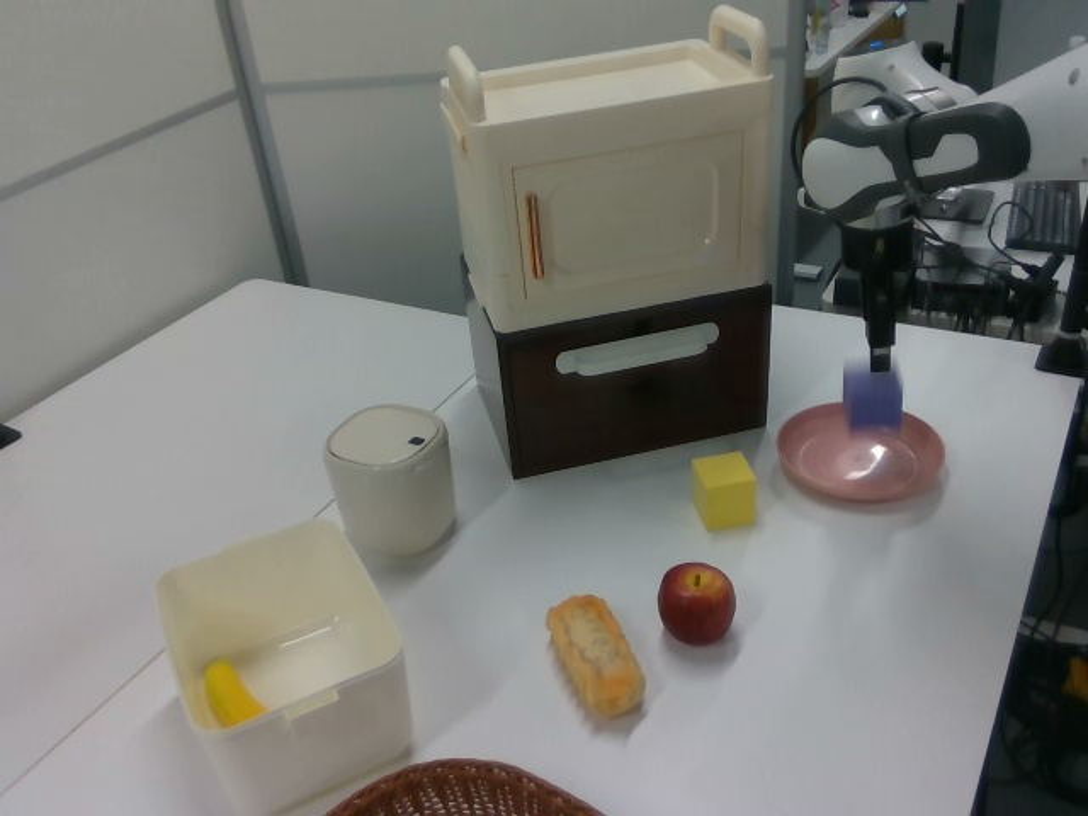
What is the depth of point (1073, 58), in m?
0.761
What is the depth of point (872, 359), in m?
1.169
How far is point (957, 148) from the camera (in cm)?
82.3
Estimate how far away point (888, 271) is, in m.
1.116
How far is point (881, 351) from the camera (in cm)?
115.9
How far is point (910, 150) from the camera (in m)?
0.865
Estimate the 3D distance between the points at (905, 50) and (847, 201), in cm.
17.8
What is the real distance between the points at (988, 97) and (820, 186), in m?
0.188
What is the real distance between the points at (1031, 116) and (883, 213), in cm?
30.1
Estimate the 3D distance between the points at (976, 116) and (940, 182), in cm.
6.5
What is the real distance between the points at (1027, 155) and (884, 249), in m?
0.318
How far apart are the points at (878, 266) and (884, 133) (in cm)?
25.0
